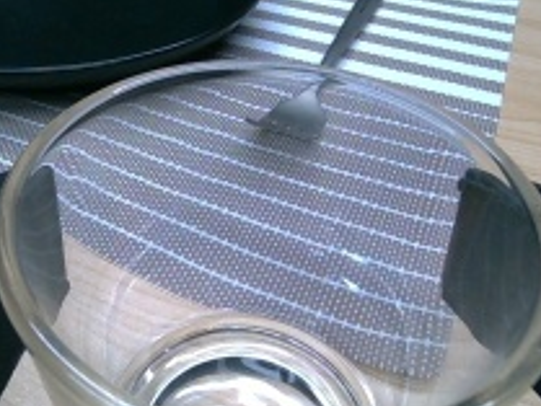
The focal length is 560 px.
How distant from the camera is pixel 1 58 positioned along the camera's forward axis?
9.46 inches

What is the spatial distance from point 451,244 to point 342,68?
0.609 feet

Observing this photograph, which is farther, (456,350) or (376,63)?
(376,63)

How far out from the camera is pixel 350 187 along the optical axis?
116 mm

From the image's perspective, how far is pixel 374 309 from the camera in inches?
4.93

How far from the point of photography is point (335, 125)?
4.40 inches

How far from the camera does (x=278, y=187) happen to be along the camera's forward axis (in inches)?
4.87

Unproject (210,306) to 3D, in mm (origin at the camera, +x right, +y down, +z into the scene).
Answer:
(-15, 25, 136)

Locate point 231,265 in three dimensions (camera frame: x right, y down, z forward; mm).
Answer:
(-10, 15, 135)

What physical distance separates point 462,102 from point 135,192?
0.614 feet

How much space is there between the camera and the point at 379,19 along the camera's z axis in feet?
1.03

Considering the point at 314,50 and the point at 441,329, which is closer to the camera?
the point at 441,329

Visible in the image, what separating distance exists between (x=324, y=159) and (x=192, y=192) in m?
0.03

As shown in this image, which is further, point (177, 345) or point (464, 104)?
point (464, 104)

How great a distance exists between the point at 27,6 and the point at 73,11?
0.03m

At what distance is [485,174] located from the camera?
0.09 meters

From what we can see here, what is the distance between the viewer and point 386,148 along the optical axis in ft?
0.35
